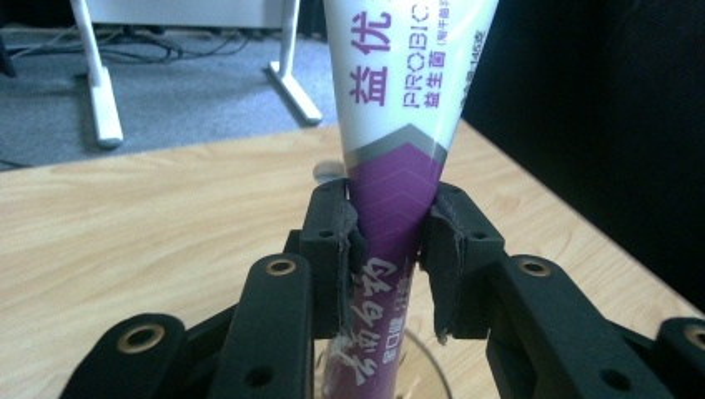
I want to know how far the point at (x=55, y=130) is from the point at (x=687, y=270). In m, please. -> 1.908
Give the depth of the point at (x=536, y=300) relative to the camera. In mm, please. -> 62
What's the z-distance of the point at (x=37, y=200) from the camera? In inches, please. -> 10.8
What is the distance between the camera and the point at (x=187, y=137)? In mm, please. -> 1307
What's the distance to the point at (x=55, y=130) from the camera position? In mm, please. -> 1184
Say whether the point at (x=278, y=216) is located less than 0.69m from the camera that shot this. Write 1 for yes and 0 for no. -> 1
